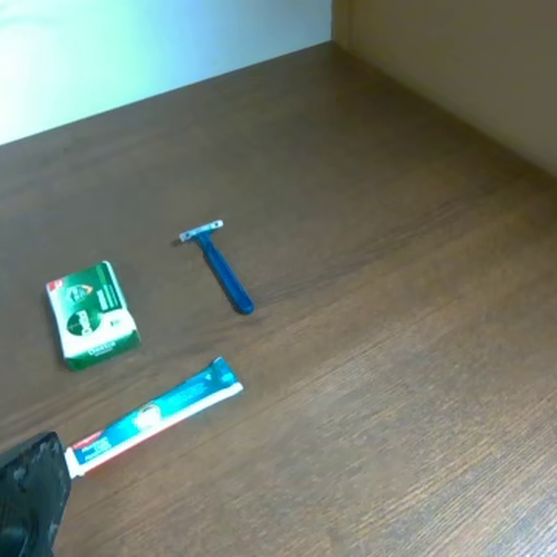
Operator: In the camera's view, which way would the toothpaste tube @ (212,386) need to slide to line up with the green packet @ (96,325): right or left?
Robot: left
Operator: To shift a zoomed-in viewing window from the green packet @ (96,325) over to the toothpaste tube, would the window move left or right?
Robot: right
